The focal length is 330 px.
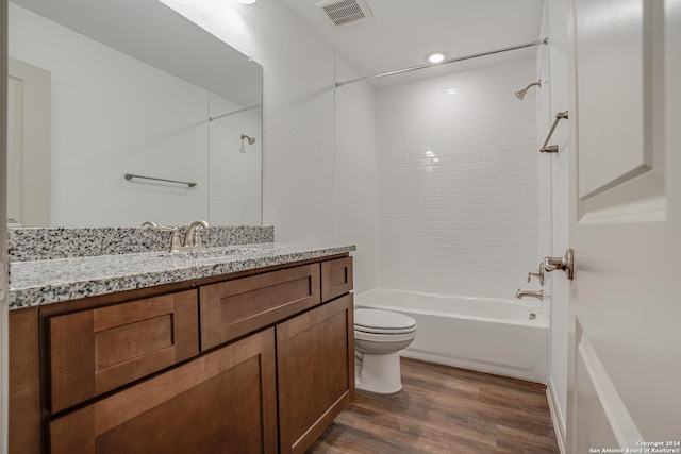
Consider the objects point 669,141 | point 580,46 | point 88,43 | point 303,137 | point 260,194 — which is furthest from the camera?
point 303,137

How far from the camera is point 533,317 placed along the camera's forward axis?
232cm

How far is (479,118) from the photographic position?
117 inches

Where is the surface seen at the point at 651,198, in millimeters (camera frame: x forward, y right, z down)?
(296, 278, -26)

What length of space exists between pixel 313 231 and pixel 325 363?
1119mm

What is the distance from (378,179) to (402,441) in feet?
7.97

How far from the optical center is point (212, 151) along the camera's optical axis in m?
1.67

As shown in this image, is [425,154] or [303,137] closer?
[303,137]

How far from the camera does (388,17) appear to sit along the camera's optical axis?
2223mm

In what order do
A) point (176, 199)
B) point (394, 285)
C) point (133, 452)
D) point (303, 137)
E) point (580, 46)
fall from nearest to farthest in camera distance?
point (580, 46)
point (133, 452)
point (176, 199)
point (303, 137)
point (394, 285)

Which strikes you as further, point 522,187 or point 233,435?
point 522,187

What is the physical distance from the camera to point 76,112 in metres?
1.13

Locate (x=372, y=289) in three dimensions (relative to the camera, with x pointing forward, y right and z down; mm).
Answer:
(3281, 320, 620)

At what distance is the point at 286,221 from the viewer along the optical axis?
2129 mm

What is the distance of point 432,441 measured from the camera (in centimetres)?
155

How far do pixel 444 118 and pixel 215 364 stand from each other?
9.56 feet

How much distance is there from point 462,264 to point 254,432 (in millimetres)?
2471

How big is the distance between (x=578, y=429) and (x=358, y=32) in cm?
256

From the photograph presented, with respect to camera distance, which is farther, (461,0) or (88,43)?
(461,0)

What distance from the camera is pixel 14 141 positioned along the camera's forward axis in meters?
0.96

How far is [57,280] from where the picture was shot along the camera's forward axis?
0.64 m

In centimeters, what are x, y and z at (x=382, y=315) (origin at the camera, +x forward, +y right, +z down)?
(214, 27, 57)

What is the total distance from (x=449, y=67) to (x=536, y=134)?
95cm
